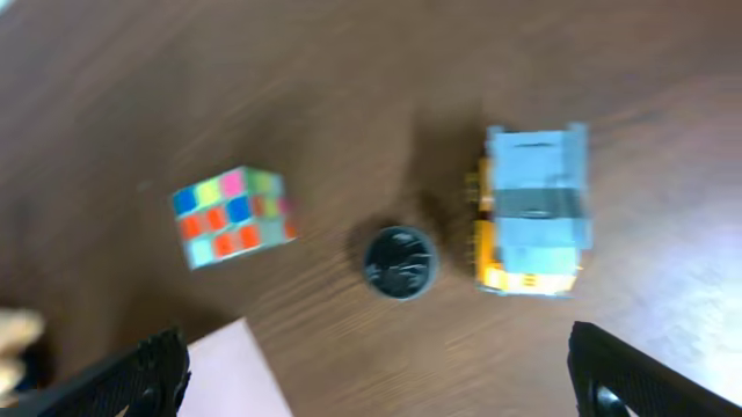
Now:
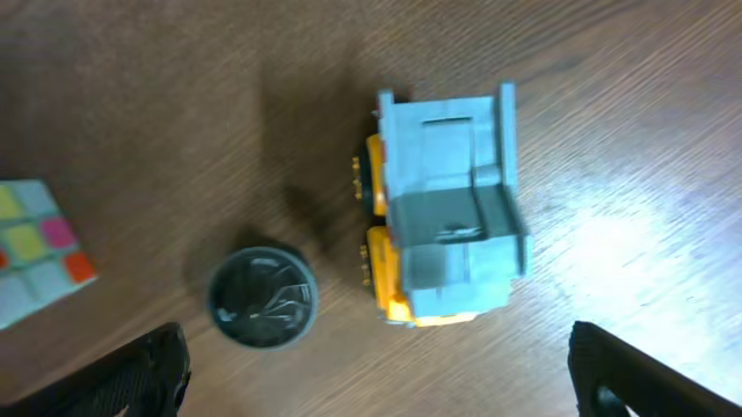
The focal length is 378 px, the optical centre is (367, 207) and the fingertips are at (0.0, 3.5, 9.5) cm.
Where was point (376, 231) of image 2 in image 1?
[480, 221]
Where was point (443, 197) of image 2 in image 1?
[527, 193]
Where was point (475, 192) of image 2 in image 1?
[550, 191]
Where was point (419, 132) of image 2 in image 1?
[514, 151]
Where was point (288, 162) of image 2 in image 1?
[425, 176]
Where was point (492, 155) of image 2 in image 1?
[564, 168]
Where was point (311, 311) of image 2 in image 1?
[430, 274]
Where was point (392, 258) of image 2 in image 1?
[489, 233]
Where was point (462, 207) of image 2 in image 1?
[539, 199]
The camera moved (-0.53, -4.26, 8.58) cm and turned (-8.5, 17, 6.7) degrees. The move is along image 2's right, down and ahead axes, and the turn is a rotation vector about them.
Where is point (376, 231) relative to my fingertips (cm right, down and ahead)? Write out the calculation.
In image 1: (480, 221)
Lens distortion: small
With the camera's turn undone = (480, 221) rotated by (8.5, -17, -6.7) degrees = (363, 159)
Shift in y = 159 - 231 = -72 px
Pixels from centre = 159 - 207 = -48 px
Depth = (focal length * move down - pixels from centre * move ahead) / shift = (378 * (-4.26) - (-48) * 8.58) / (-72) = (-1610.28 - (-411.84)) / (-72) = -1198.44 / (-72) = 16.6 cm
Right of the camera = (x - centre x) * depth / focal length = (376 - 367) * 16.6 / 378 = 0.4 cm
Down from the camera = (y - centre y) * depth / focal length = (231 - 207) * 16.6 / 378 = 1.1 cm
Offset = (right, down, depth) - fingertips = (0.4, 1.1, 16.6) - (0.0, 3.5, 9.5) = (0.4, -2.4, 7.1) cm
Between the fingers? no
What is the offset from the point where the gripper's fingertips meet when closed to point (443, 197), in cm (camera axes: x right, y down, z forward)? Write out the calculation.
In image 1: (527, 193)
Lens distortion: small
With the camera's turn undone = (527, 193) rotated by (8.5, -17, -6.7) degrees = (402, 128)
Shift in y = 128 - 197 = -69 px
Pixels from centre = 128 - 207 = -79 px
Depth = (focal length * move down - pixels from centre * move ahead) / shift = (378 * (-4.26) - (-79) * 8.58) / (-69) = (-1610.28 - (-677.82)) / (-69) = -932.46 / (-69) = 13.5 cm
Right of the camera = (x - centre x) * depth / focal length = (443 - 367) * 13.5 / 378 = 2.7 cm
Down from the camera = (y - centre y) * depth / focal length = (197 - 207) * 13.5 / 378 = -0.4 cm
Offset = (right, down, depth) - fingertips = (2.7, -0.4, 13.5) - (0.0, 3.5, 9.5) = (2.7, -3.9, 4.0) cm
Between the fingers? no
